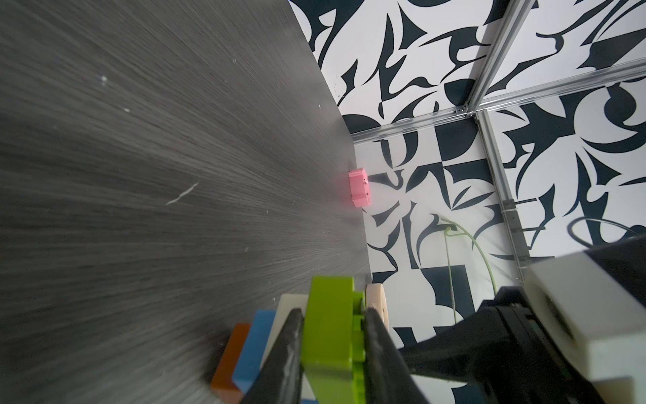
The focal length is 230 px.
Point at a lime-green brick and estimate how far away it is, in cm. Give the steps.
Location: (333, 352)
Edges: (302, 340), (363, 340)
Size in pixels = 363 − 302 = 61 px
Real size ≈ 2.1 cm
Distance from the camera = focal length × real size / size in pixels = 230 × 2.1 / 61 = 7.9 cm
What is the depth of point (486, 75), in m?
0.614
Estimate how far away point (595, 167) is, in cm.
65.2
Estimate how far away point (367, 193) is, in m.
0.664
